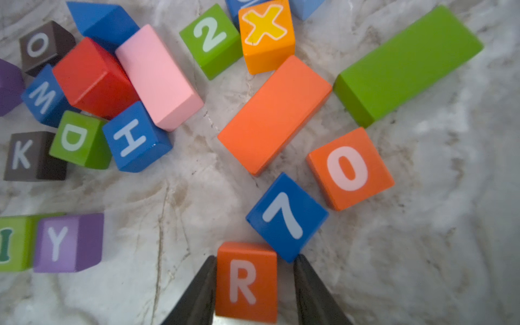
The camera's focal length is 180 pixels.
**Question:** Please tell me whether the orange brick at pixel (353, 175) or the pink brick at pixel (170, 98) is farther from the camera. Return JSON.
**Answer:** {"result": "pink brick"}

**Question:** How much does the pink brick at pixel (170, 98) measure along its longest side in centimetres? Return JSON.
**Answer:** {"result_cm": 6.1}

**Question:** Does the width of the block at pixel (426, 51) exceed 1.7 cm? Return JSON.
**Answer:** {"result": true}

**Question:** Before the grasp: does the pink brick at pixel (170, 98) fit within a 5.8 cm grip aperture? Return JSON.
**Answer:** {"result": true}

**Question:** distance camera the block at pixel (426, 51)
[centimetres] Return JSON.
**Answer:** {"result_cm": 8.8}

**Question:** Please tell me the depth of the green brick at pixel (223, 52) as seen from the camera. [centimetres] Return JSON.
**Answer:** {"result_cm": 10.8}

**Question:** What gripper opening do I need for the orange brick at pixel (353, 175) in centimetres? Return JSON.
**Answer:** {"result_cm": 3.0}

